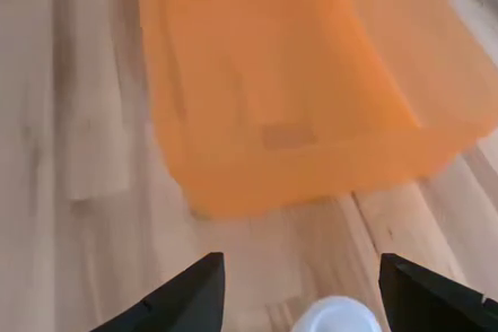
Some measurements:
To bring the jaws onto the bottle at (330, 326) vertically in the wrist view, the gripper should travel six centimetres down.
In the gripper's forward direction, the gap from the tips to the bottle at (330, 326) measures five centimetres.
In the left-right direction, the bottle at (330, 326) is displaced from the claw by two centimetres right.
